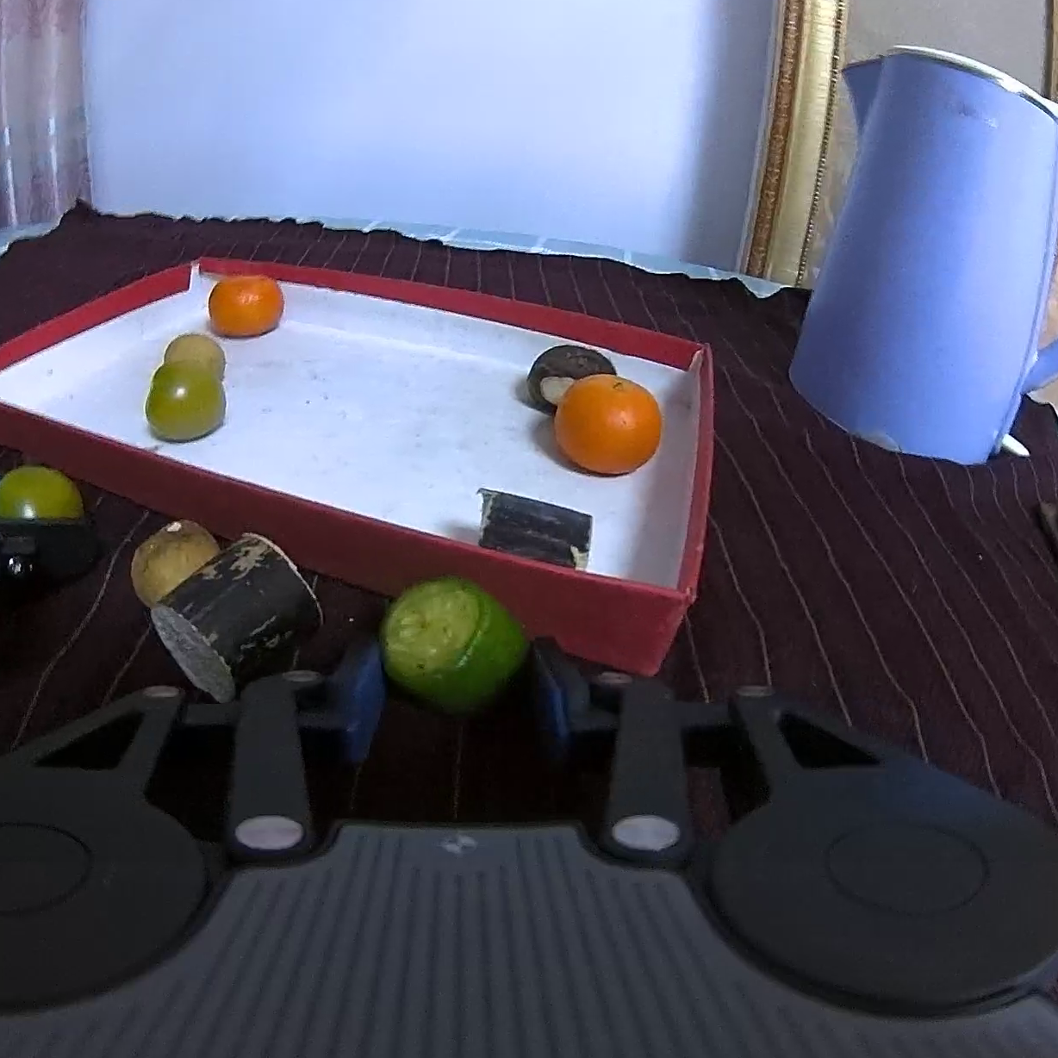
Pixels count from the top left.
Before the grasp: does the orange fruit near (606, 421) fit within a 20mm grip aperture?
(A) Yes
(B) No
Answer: B
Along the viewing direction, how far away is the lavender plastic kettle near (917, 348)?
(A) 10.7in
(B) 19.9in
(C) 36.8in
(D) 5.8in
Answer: A
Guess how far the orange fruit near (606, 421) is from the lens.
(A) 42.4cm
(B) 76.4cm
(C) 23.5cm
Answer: C
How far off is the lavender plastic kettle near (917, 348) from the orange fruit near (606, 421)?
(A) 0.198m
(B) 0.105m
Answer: A
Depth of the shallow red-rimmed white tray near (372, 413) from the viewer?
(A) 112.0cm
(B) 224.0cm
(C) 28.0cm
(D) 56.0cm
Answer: C
